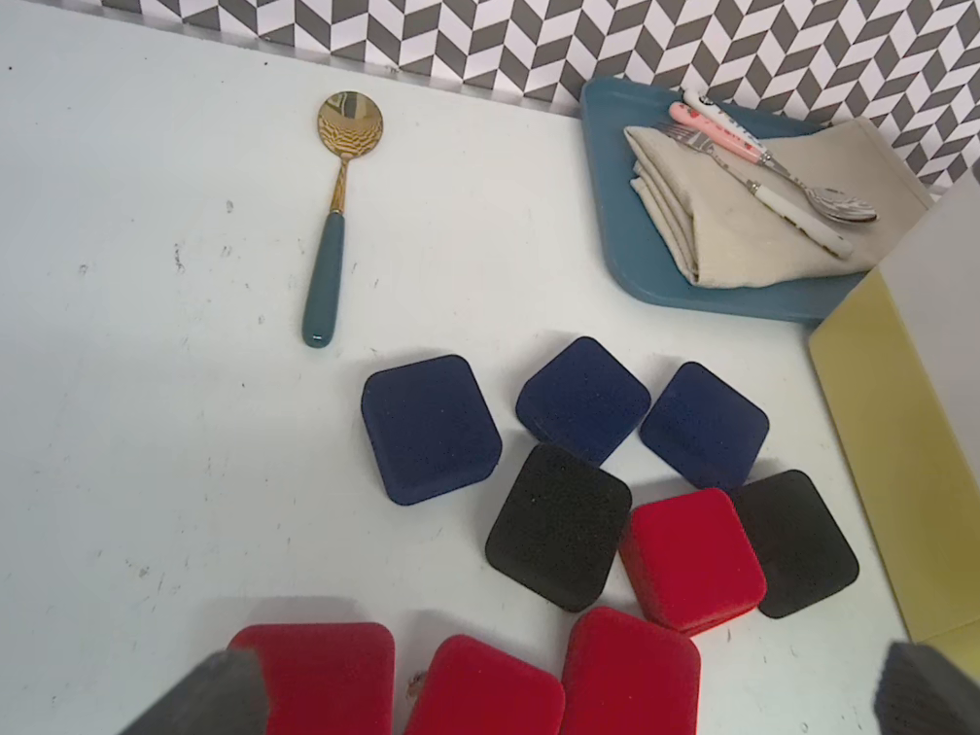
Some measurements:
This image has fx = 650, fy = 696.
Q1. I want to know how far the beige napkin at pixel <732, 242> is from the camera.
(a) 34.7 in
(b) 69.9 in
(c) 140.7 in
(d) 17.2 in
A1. d

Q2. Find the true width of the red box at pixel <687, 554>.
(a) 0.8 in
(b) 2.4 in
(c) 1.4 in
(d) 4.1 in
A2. b

